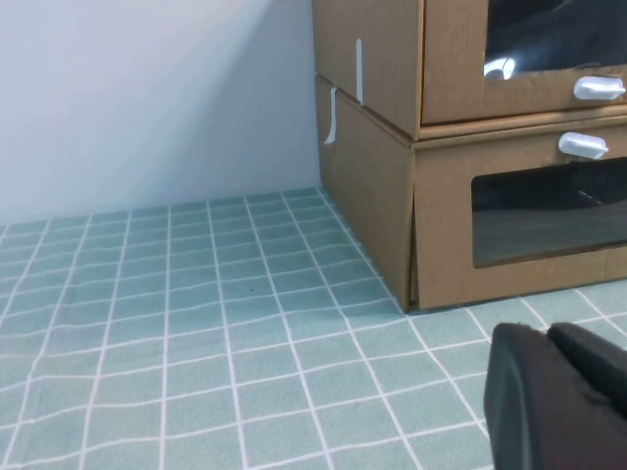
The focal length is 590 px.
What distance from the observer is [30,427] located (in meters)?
0.39

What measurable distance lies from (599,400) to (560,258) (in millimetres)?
431

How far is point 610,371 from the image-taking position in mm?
94

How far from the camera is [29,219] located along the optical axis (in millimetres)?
721

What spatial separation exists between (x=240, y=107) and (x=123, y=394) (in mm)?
411

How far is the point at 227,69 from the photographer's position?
698 mm

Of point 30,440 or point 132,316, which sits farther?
point 132,316

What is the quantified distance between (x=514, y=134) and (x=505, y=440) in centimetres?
36.8

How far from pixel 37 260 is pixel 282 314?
288 mm

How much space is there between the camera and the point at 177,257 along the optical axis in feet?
1.99

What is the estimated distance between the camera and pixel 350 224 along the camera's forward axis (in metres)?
0.64

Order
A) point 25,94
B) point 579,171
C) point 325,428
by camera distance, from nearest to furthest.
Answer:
1. point 325,428
2. point 579,171
3. point 25,94

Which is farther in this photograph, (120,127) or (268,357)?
(120,127)

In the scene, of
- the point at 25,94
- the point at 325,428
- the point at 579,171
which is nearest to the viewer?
the point at 325,428

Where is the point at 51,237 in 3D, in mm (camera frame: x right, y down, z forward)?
(-287, -7, 672)

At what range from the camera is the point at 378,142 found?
1.640 ft

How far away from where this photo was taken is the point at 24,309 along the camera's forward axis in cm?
52.5

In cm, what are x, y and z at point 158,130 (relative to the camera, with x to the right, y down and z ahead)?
(-17.8, -13.5, 71.0)

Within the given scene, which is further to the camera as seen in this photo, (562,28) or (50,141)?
(50,141)

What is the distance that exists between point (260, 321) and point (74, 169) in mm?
359

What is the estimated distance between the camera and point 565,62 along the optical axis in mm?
430

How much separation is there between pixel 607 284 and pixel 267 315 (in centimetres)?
28.8

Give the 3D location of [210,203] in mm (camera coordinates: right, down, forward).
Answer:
(-122, -51, 742)
